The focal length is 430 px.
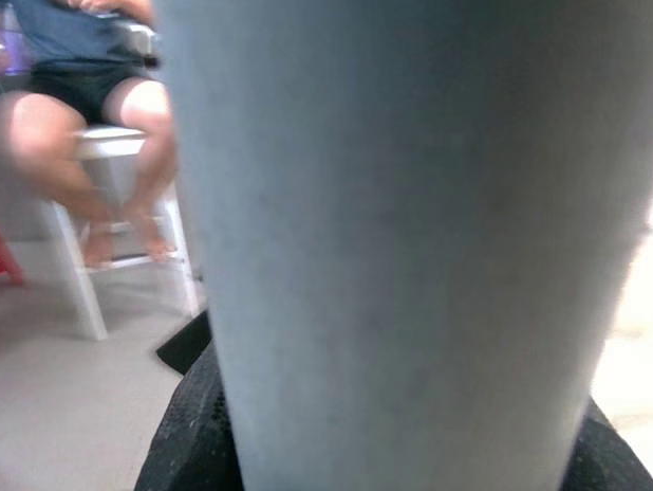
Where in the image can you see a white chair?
(89, 150)

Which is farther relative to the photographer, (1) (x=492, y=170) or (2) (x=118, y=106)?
(2) (x=118, y=106)

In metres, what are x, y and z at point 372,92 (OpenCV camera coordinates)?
(0.005, -0.015, 0.042)

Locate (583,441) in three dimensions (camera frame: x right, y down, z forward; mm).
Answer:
(40, 31, 65)

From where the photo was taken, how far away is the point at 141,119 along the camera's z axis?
3.205 ft

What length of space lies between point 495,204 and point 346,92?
0.02 meters

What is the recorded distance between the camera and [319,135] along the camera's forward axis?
0.04 m

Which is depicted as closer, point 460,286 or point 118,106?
point 460,286

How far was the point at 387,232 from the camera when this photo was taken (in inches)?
1.82

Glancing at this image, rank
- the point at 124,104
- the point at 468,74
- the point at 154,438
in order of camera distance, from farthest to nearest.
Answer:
the point at 124,104 > the point at 154,438 > the point at 468,74

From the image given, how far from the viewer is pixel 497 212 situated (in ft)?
0.15

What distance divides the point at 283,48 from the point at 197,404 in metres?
0.05

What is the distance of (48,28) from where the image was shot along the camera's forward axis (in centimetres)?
93.4

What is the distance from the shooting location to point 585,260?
0.05 meters

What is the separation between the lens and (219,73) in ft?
0.15

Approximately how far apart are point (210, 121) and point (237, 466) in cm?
4.9

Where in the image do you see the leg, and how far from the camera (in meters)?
[411, 257], 0.047 meters

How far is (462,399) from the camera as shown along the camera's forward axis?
54 mm
